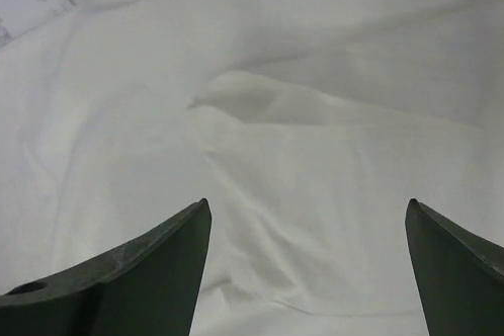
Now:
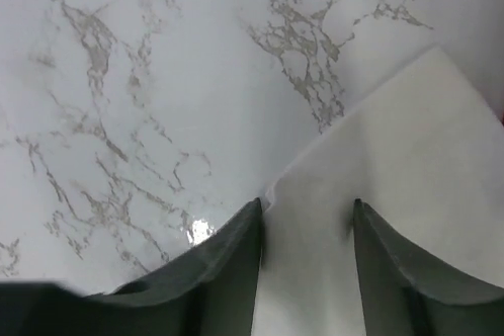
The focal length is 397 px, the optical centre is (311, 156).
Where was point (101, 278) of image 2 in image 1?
out of view
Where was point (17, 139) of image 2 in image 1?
out of view
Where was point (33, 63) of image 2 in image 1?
out of view
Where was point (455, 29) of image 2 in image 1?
out of view
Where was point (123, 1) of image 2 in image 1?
out of view
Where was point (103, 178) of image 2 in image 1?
out of view
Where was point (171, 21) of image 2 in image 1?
out of view
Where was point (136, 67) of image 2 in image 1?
out of view
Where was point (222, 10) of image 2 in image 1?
out of view
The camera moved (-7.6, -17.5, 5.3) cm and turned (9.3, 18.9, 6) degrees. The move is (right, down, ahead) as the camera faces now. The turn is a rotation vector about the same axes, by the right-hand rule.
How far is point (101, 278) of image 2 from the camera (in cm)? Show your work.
Same point in image 1: out of view, so can't triangulate
Estimated depth ≈ 15.7 cm
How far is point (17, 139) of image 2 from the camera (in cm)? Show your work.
Same point in image 1: out of view, so can't triangulate
Estimated depth ≈ 15.4 cm
